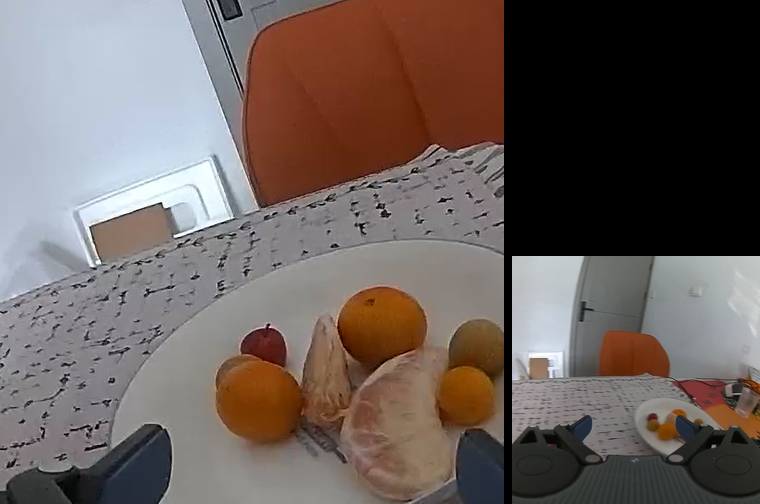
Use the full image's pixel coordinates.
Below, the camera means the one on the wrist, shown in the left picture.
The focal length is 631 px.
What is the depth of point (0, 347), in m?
0.512
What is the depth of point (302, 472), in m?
0.264
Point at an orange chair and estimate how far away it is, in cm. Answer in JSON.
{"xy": [419, 77], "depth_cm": 81.2}
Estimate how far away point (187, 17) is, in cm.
160.4
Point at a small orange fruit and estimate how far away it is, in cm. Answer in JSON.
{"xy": [466, 395], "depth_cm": 24.8}
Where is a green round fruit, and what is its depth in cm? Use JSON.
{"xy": [478, 347], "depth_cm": 26.4}
